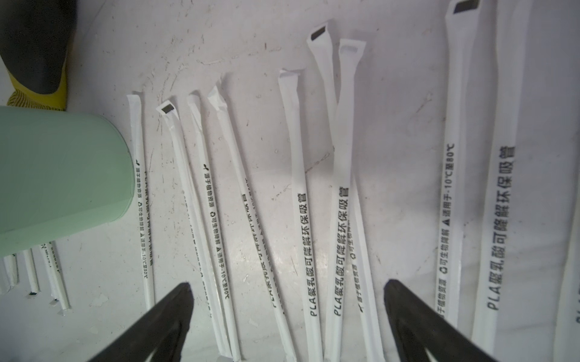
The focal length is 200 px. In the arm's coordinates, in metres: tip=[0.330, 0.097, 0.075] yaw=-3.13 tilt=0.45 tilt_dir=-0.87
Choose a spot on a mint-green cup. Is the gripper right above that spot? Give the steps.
Mint-green cup: pixel (62, 175)
Where the gripper would land: (310, 242)
Error right in the image ≈ -0.175 m
Error up in the image ≈ 0.043 m
Image right, in the arm's axes = (cos(yaw), sin(yaw)) = (cos(-3.13), sin(-3.13)) = (-1.000, -0.012)
Image up, in the arm's axes = (-sin(yaw), cos(yaw)) = (0.012, -1.000)
Move = error right × image right + error up × image up = -0.175 × (-1.000, -0.012) + 0.043 × (0.012, -1.000) = (0.176, -0.041) m
New position = tip + move = (0.330, 0.097) + (0.176, -0.041) = (0.506, 0.056) m
Distance to move = √(0.176² + (-0.041)²) = 0.181 m
Lined up (within 0.02 m)? 0.181 ≥ 0.02, so no
